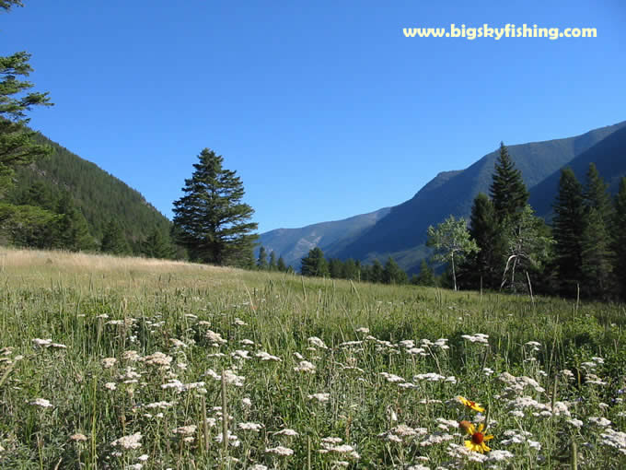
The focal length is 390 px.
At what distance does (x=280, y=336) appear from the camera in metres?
4.04

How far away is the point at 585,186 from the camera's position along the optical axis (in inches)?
1565

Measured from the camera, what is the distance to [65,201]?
54875 millimetres

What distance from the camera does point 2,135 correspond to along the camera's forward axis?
16.6 metres

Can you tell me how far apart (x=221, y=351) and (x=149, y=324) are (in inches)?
39.9

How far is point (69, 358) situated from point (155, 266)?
15.7 meters

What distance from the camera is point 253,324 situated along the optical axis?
450 centimetres

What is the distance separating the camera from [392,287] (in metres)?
15.4

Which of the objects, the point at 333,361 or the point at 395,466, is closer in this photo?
the point at 395,466

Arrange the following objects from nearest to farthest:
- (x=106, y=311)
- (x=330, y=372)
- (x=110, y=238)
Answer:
(x=330, y=372) < (x=106, y=311) < (x=110, y=238)

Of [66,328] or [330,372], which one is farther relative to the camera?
[66,328]

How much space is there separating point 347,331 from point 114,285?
20.2ft

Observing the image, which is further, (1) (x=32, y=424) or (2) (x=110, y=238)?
(2) (x=110, y=238)

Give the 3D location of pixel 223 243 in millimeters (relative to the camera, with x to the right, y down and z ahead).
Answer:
(-8472, 825, 36344)

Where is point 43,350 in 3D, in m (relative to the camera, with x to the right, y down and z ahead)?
(-2.07, 0.89, 2.96)

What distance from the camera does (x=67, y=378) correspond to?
256 cm

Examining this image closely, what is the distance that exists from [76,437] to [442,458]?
1721mm

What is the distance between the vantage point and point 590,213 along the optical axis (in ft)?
109

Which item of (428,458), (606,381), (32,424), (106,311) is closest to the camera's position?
(428,458)

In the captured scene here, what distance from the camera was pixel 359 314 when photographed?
538 centimetres

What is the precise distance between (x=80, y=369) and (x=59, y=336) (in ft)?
5.04

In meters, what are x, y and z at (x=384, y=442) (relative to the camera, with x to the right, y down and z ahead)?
(0.37, 1.09, 2.02)

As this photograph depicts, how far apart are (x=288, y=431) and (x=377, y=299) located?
25.1 feet
